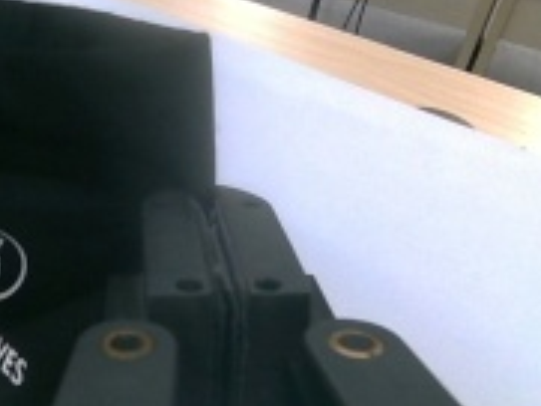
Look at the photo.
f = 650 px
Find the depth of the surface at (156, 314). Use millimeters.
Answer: 79
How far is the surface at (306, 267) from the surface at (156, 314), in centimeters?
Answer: 20.2
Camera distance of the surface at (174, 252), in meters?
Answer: 0.090
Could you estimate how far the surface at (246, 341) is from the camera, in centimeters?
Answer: 8.1
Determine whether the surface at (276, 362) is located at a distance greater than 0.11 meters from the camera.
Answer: no
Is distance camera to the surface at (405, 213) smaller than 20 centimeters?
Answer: no
